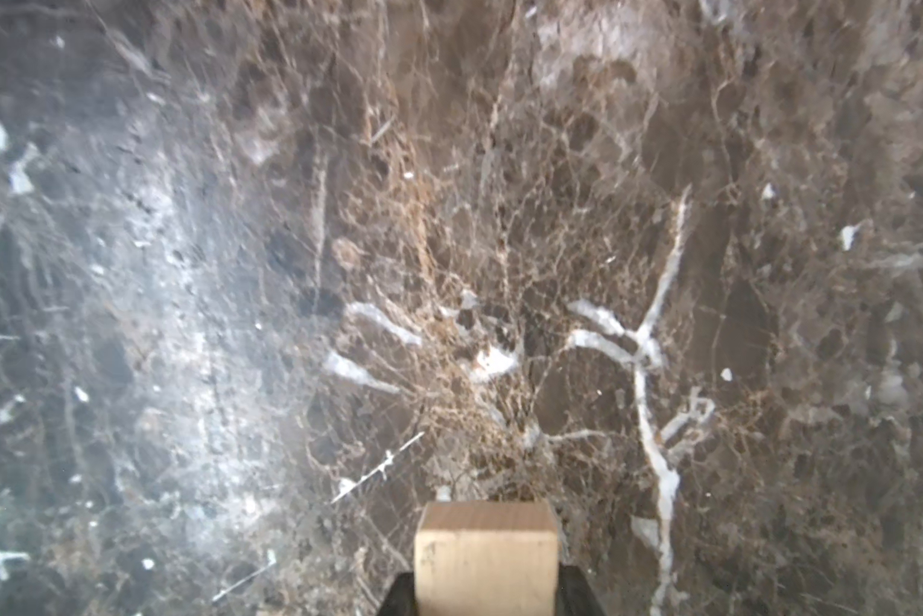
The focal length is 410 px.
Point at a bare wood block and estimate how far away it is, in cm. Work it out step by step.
Pixel: (484, 547)
Endpoints: (418, 613), (554, 613)
Size in the image = 554 - 418 = 136 px
True size ~ 2.8 cm
Depth = focal length * true size / size in the image = 410 * 2.8 / 136 = 8.4 cm
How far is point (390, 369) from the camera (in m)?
0.125
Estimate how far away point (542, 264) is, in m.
0.125
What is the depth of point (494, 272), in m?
0.124
